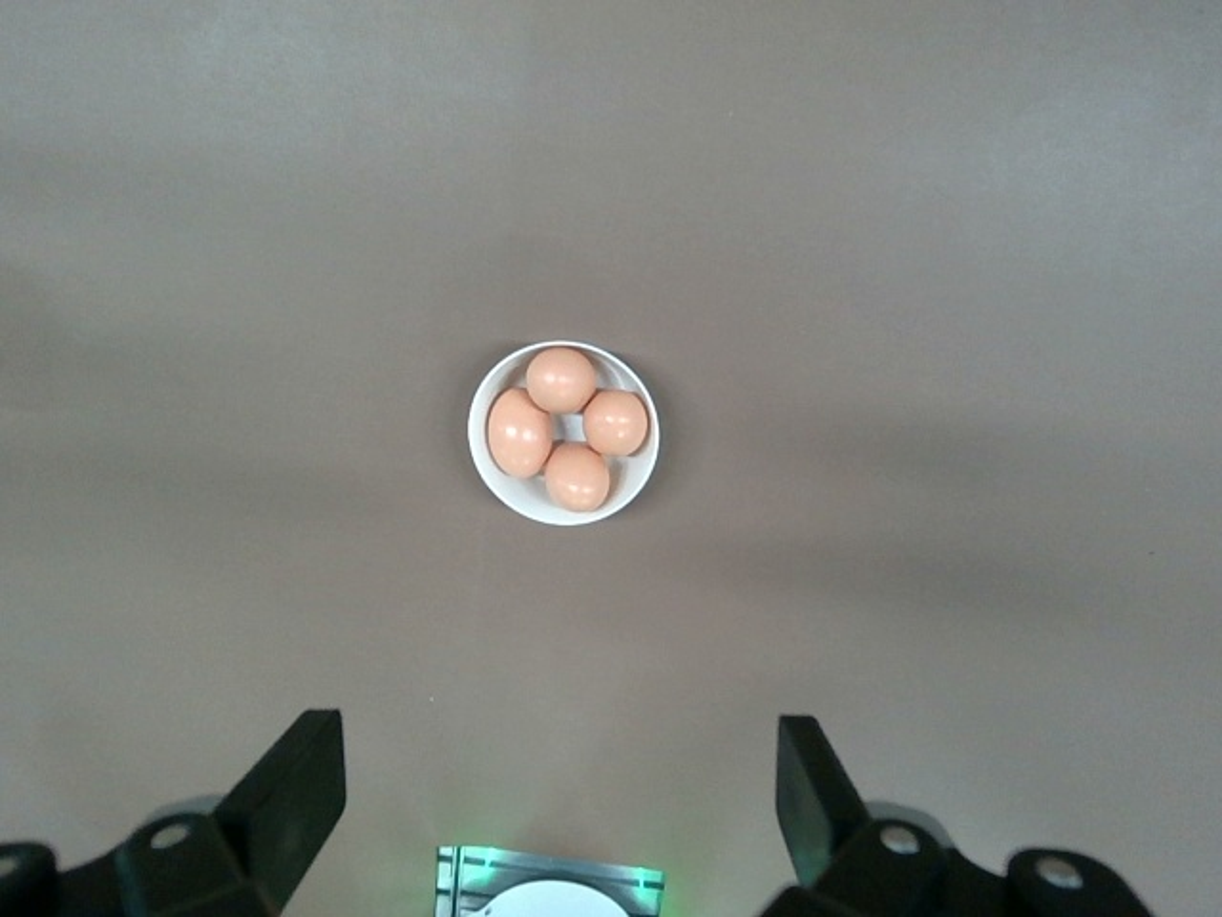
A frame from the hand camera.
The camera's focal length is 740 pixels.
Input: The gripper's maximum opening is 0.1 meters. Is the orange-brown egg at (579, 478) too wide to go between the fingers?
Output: no
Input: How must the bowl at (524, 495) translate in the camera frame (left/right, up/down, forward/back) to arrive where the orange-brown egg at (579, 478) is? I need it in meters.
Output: right: 0.038 / up: 0.012 / back: 0.021
